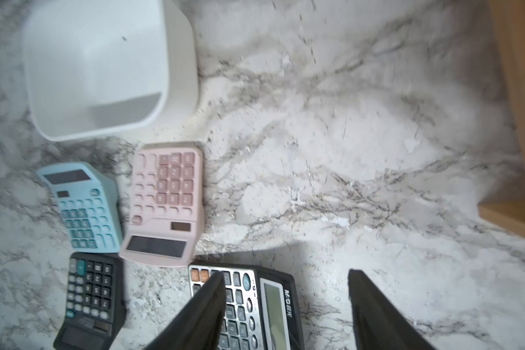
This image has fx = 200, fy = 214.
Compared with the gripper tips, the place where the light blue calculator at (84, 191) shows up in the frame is higher.
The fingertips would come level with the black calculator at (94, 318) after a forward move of 126 mm.
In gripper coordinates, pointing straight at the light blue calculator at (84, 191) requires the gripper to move down.
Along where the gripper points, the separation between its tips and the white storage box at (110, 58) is 285 mm.
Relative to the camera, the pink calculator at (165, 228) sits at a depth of 269 mm.
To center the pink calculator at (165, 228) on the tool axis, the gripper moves 160 mm left and 97 mm down.
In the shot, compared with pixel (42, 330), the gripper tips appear higher.
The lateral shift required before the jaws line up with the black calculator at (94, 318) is 311 mm left.
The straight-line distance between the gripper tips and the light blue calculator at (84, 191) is 380 mm.
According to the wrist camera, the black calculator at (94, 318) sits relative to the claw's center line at 260 mm down.
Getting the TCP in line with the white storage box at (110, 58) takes 271 mm left and 97 mm up.
